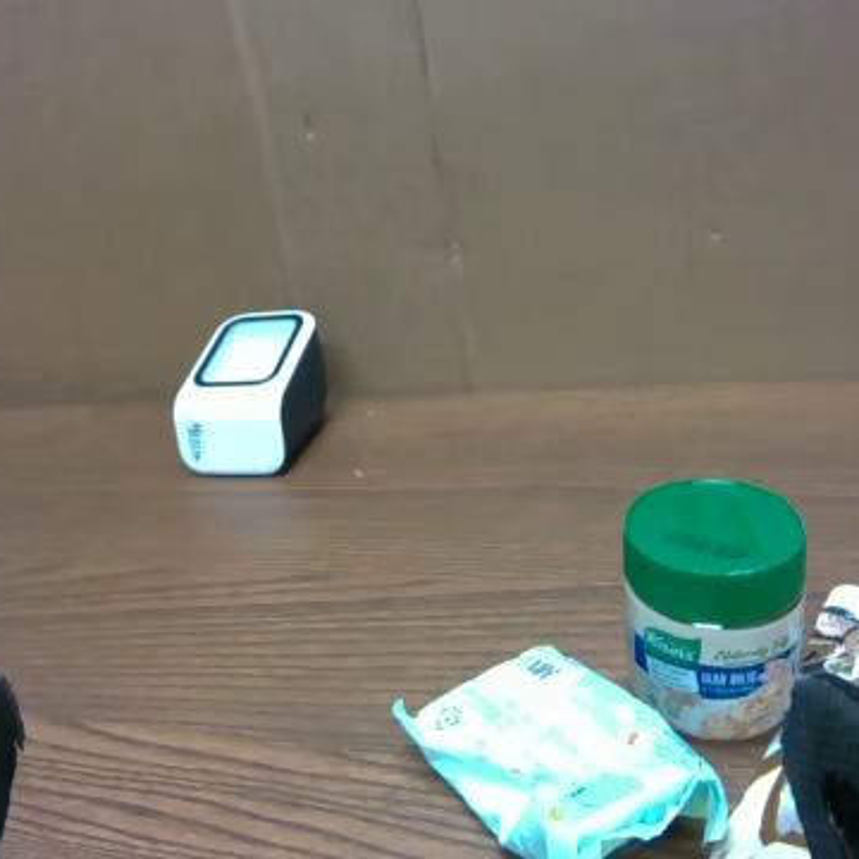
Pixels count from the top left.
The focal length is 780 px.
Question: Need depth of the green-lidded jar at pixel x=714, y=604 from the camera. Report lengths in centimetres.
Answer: approx. 27.3 cm

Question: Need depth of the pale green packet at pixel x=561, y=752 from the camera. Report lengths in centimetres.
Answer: approx. 27.9 cm

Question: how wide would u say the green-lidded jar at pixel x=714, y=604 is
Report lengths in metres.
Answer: approx. 0.063 m

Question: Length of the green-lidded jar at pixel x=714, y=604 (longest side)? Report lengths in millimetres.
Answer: approx. 101 mm

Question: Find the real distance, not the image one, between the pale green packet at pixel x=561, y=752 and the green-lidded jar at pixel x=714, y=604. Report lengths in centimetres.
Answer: approx. 7.7 cm

